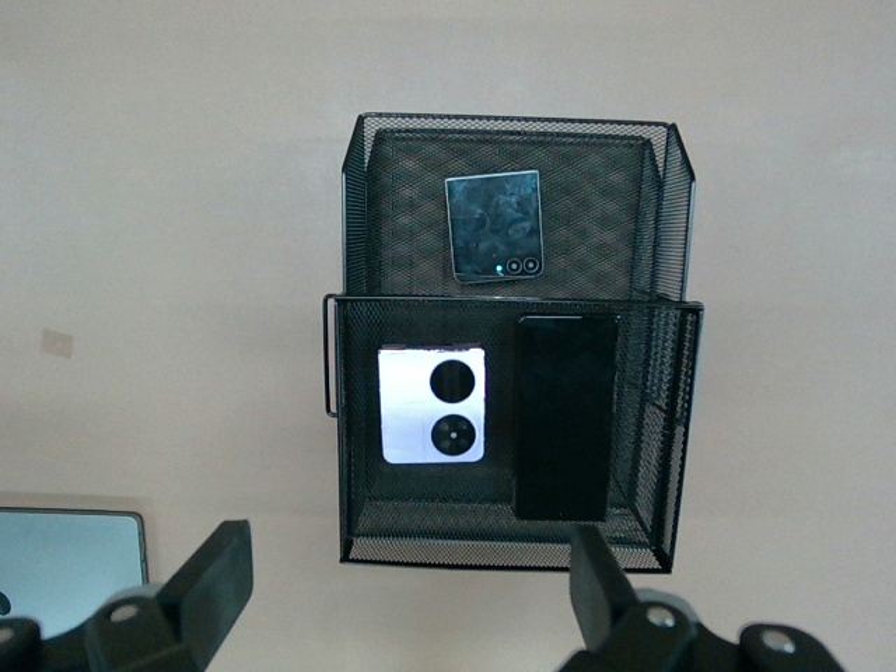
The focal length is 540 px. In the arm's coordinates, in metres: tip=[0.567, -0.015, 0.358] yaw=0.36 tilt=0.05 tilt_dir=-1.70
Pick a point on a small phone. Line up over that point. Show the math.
Small phone: at (493, 227)
Spot straight below the gripper: (439, 374)
Offset right in the image ≈ 0.041 m
Offset up in the image ≈ 0.103 m
Image right, in the arm's axes = (cos(yaw), sin(yaw)) = (cos(0.36), sin(0.36)) = (0.936, 0.352)
Image up, in the arm's axes = (-sin(yaw), cos(yaw)) = (-0.352, 0.936)
Move = offset right · image right + offset up · image up = 0.041 · (0.936, 0.352) + 0.103 · (-0.352, 0.936) = (0.002, 0.111) m
Target = tip + move = (0.567, -0.015) + (0.002, 0.111) = (0.569, 0.096) m
Distance to move = √(0.002² + 0.111²) = 0.111 m
Lined up already (within 0.02 m)? 0.111 ≥ 0.02, so no
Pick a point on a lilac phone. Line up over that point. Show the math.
Lilac phone: at (433, 405)
Spot straight below the gripper: (439, 374)
Offset right in the image ≈ -0.005 m
Offset up in the image ≈ -0.023 m
Image right, in the arm's axes = (cos(yaw), sin(yaw)) = (cos(0.36), sin(0.36)) = (0.936, 0.352)
Image up, in the arm's axes = (-sin(yaw), cos(yaw)) = (-0.352, 0.936)
Move = offset right · image right + offset up · image up = -0.005 · (0.936, 0.352) + (-0.023) · (-0.352, 0.936) = (0.003, -0.023) m
Target = tip + move = (0.567, -0.015) + (0.003, -0.023) = (0.570, -0.038) m
Distance to move = √(0.003² + (-0.023)²) = 0.023 m
Lined up already (within 0.02 m)? 0.023 ≥ 0.02, so no
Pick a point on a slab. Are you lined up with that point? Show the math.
Slab: at (566, 416)
Spot straight below the gripper: (439, 374)
Offset right in the image ≈ 0.092 m
Offset up in the image ≈ -0.037 m
Image right, in the arm's axes = (cos(yaw), sin(yaw)) = (cos(0.36), sin(0.36)) = (0.936, 0.352)
Image up, in the arm's axes = (-sin(yaw), cos(yaw)) = (-0.352, 0.936)
Move = offset right · image right + offset up · image up = 0.092 · (0.936, 0.352) + (-0.037) · (-0.352, 0.936) = (0.099, -0.002) m
Target = tip + move = (0.567, -0.015) + (0.099, -0.002) = (0.666, -0.017) m
Distance to move = √(0.099² + (-0.002)²) = 0.099 m
Lined up (within 0.02 m)? 0.099 ≥ 0.02, so no
